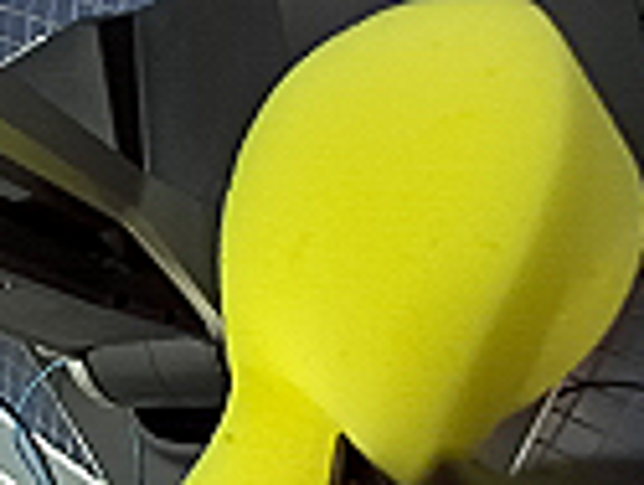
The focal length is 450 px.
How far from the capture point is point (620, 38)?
0.282 m

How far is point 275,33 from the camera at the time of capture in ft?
1.327

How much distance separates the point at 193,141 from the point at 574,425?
60.0 cm

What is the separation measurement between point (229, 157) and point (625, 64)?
0.311 m

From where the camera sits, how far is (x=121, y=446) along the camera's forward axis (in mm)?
450

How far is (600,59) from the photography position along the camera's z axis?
0.289 meters

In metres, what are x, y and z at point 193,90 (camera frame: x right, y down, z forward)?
(-0.127, -0.150, 0.439)

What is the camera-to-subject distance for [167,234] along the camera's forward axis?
23.8 cm

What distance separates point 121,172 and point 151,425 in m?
0.278

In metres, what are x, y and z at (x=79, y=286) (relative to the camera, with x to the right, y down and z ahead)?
(-0.114, 0.021, 0.208)

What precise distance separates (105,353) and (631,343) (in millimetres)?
595

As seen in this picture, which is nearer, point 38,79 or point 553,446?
point 38,79

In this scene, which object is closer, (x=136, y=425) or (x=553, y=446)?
(x=136, y=425)

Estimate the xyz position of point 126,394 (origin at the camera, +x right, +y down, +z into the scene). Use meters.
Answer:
(-0.145, 0.113, 0.328)

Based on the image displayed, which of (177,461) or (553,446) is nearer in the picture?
(177,461)

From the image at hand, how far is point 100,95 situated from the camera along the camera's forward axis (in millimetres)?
441

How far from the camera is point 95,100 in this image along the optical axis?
1.458ft

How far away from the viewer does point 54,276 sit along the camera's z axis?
0.193 metres

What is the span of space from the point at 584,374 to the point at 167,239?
0.578 m

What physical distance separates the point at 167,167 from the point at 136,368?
8.55 inches

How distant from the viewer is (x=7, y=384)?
1.060 m
